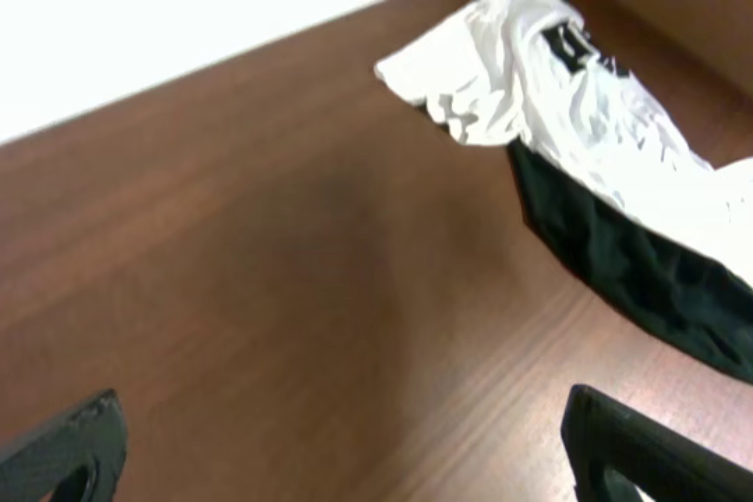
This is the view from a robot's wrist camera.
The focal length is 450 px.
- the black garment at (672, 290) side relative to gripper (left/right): right
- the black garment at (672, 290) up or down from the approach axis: down
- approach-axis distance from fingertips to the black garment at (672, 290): 0.286m
